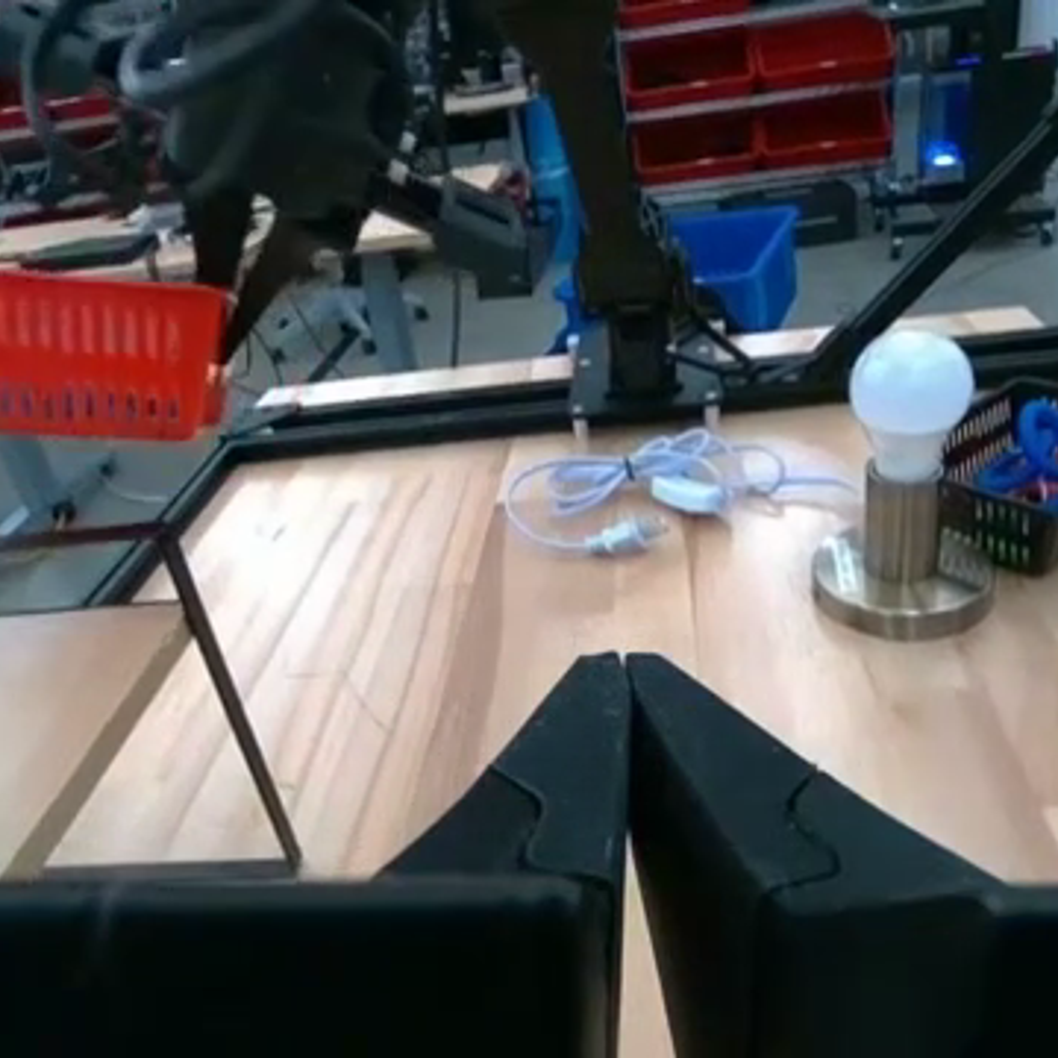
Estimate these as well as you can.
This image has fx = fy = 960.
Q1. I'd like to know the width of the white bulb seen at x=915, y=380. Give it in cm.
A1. About 5.5cm

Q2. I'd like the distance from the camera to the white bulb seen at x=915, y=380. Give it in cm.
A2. About 46.8cm

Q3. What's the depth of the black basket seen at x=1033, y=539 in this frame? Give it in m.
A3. About 0.522m

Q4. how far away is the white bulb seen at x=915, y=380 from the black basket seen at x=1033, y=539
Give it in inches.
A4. About 5.1in

